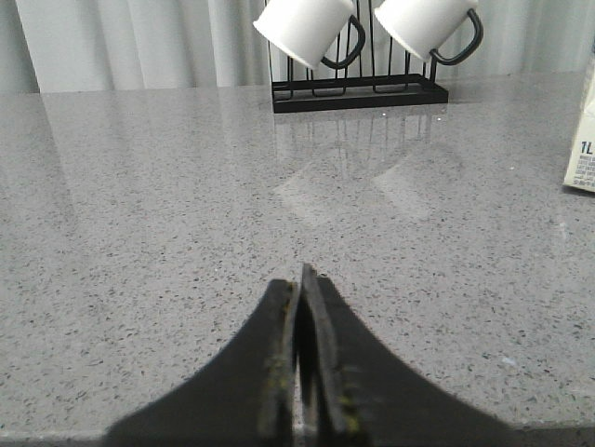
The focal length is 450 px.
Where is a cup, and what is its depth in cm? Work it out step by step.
Pixel: (420, 23)
Endpoints: (388, 32), (482, 32)
Apparent size = 482 − 388 = 94 px
Actual size ≈ 10.7 cm
Depth = focal length × actual size / apparent size = 450 × 10.7 / 94 = 51.2 cm
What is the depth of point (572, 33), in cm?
74.0
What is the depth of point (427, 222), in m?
0.308
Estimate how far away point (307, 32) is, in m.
0.512
